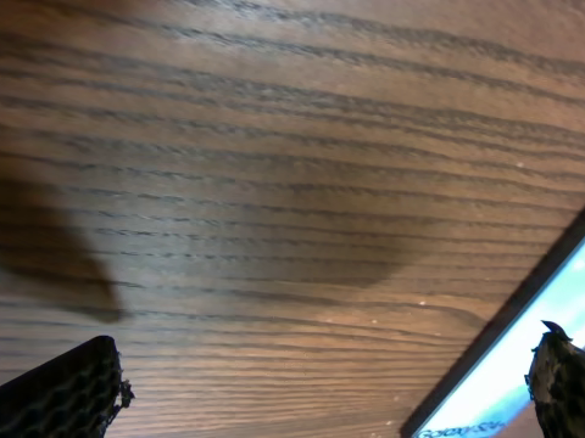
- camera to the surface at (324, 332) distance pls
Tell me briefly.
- The surface at (324, 332) has a depth from the camera of 5.3 in.
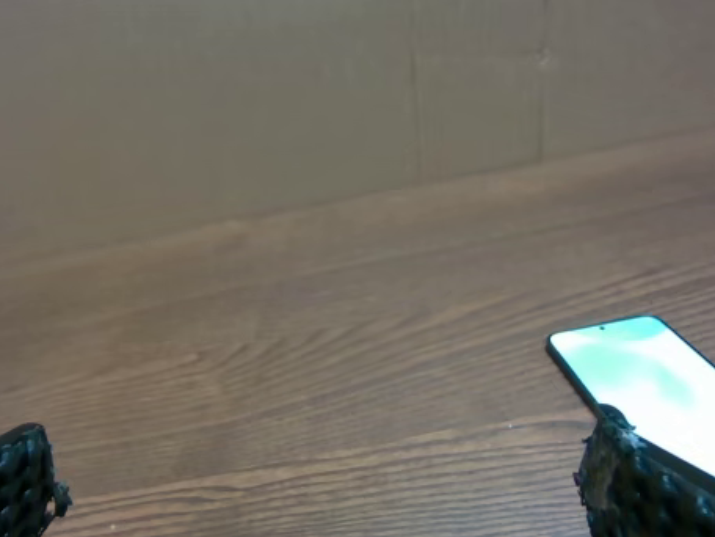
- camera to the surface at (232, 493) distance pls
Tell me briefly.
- The surface at (232, 493) has a depth from the camera of 11.0 in.
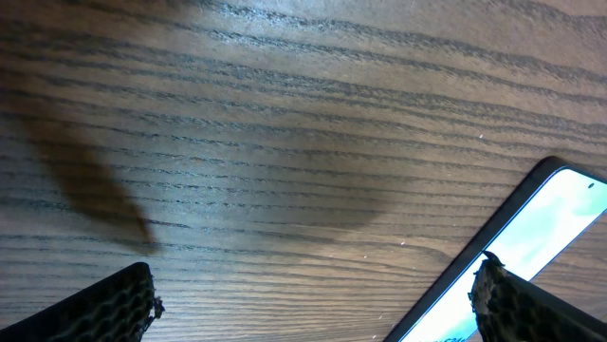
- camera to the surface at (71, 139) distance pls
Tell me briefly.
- The surface at (71, 139) has a depth from the camera of 3.0 in.
